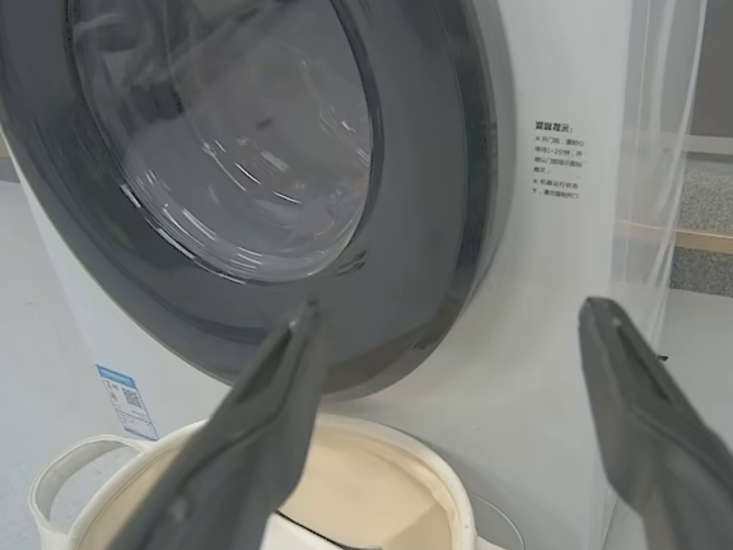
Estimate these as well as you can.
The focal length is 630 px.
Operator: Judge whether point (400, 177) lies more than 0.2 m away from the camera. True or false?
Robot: true
